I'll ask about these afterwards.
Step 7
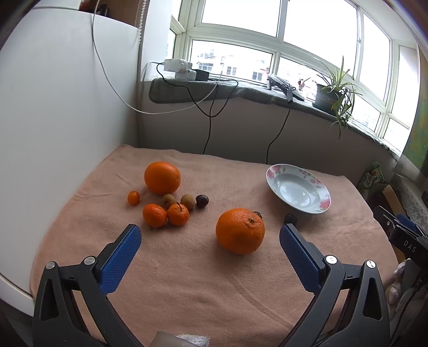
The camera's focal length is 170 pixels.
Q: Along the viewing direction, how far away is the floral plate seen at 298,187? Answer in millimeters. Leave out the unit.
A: 388
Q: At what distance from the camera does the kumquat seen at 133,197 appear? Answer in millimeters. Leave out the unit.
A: 281
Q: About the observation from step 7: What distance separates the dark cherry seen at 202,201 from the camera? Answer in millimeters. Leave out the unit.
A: 301
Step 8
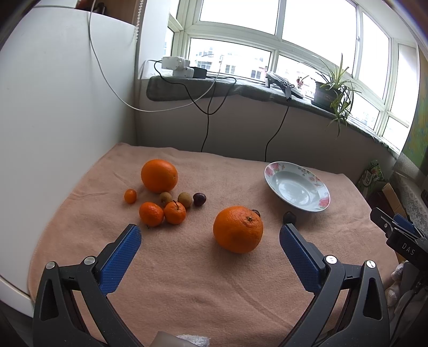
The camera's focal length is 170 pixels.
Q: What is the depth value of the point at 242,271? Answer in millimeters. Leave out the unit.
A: 204
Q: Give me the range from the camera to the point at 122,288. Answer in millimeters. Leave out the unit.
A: 154
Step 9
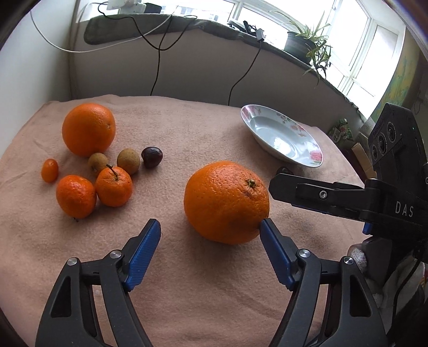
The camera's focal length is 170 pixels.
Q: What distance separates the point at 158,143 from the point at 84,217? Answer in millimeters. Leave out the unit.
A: 130
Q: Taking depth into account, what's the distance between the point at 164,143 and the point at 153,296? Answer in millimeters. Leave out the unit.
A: 178
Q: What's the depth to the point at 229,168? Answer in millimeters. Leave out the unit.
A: 126
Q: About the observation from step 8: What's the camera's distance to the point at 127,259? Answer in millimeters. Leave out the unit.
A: 84
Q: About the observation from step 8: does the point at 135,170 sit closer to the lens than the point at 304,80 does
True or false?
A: true
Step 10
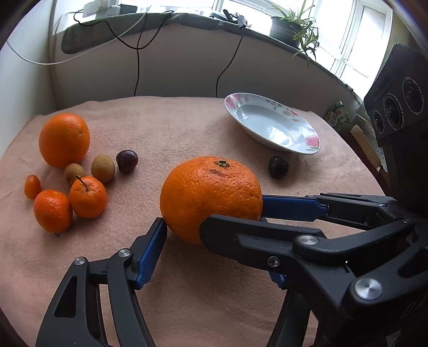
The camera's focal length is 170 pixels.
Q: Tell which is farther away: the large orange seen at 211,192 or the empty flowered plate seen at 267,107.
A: empty flowered plate
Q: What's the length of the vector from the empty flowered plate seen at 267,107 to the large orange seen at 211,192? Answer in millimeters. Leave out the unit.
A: 286
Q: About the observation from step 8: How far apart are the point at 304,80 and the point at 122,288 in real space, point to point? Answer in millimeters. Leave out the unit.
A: 1530
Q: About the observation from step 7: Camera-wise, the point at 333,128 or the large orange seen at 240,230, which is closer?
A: large orange seen at 240,230
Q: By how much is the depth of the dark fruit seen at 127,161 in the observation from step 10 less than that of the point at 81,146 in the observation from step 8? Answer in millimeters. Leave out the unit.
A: 127
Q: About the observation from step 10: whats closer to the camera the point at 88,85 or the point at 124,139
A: point at 124,139
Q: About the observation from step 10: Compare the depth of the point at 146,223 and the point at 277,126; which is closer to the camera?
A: point at 146,223
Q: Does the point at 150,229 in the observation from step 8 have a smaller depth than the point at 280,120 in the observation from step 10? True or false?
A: true
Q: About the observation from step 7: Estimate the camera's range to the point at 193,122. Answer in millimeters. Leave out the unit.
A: 539
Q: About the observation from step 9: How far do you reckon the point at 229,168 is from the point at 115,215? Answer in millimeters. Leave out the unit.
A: 109
